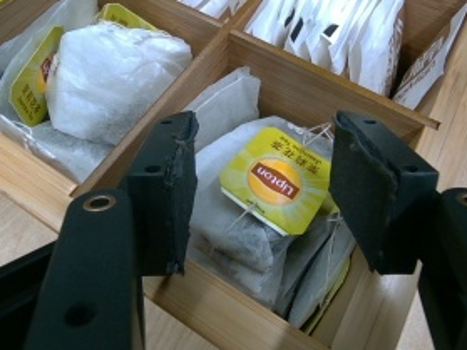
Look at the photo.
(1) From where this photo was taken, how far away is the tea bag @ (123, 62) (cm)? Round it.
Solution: 12 cm.
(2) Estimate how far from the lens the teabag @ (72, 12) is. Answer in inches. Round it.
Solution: 5 in.
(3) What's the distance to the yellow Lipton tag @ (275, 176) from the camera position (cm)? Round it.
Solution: 11 cm.
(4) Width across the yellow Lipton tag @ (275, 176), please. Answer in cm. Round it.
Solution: 3 cm.
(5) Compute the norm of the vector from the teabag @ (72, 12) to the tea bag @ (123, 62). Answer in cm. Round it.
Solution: 3 cm.
